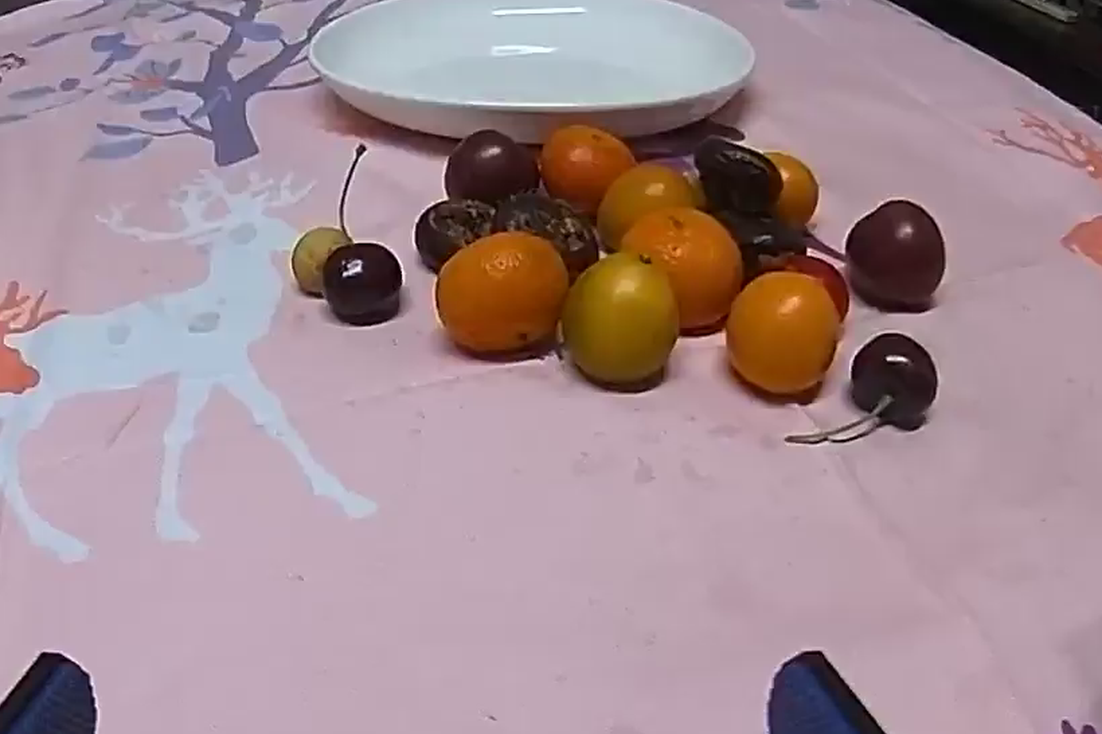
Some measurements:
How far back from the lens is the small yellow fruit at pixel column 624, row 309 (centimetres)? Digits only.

24.4

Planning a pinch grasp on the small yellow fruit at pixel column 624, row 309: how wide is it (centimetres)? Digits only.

3.7

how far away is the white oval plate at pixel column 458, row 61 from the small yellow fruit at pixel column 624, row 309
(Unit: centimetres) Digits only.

31.4

